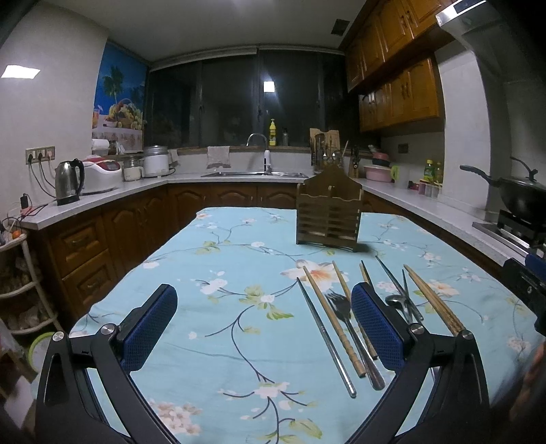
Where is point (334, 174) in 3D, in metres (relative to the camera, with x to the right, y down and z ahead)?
(0.169, -0.118, 0.469)

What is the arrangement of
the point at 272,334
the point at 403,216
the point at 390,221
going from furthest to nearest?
the point at 403,216 → the point at 390,221 → the point at 272,334

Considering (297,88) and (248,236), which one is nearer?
(248,236)

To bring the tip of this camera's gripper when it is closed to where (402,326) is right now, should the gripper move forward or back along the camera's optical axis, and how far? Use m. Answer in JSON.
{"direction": "back", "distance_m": 0.068}

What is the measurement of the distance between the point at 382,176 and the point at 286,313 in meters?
1.735

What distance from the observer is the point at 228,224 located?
0.606 metres

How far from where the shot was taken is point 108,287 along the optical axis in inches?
33.68

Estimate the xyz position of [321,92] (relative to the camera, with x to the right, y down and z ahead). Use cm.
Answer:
(61.4, -138.2, 182.9)

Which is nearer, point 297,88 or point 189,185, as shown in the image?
point 189,185

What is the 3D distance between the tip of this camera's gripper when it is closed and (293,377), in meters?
0.120

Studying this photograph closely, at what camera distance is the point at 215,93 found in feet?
6.341

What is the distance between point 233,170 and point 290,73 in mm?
1238

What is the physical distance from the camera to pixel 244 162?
6.405 ft

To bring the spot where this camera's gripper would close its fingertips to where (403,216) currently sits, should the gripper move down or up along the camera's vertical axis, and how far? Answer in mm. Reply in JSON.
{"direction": "up", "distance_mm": 68}

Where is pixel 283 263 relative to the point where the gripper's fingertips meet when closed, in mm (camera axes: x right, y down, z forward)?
(38, 38, 262)

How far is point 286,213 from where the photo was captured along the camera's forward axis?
73.1 cm

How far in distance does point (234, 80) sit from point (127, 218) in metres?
1.788

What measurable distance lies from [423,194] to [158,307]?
1.395 metres

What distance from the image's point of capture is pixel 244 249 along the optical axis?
0.446m

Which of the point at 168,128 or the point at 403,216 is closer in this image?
the point at 403,216

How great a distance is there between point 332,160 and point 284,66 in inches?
47.37

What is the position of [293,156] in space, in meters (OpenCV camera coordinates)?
(0.284, -0.637, 1.889)

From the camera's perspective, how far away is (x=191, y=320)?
0.235m

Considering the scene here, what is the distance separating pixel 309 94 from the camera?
1.856 m

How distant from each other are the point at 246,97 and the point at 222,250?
2029 millimetres

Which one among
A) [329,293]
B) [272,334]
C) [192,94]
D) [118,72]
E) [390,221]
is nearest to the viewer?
[272,334]

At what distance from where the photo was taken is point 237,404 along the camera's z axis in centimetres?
13.2
